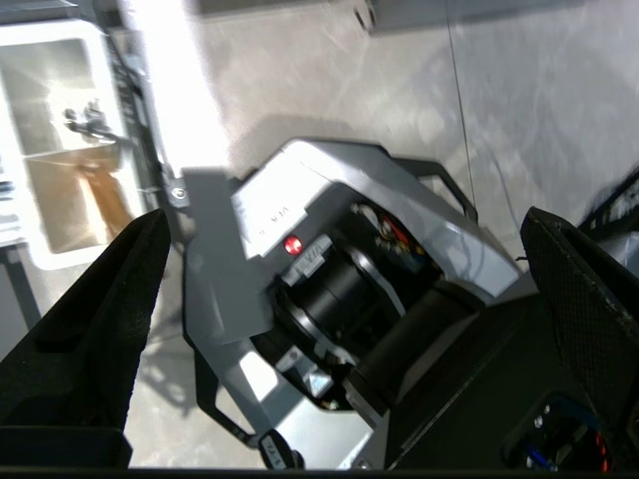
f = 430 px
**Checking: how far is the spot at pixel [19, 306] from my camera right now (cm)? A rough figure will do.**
74 cm

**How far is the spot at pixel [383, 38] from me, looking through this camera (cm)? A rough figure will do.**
110 cm

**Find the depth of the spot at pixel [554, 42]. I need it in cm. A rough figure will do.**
128 cm

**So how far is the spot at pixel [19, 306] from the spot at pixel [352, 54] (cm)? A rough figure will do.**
91 cm

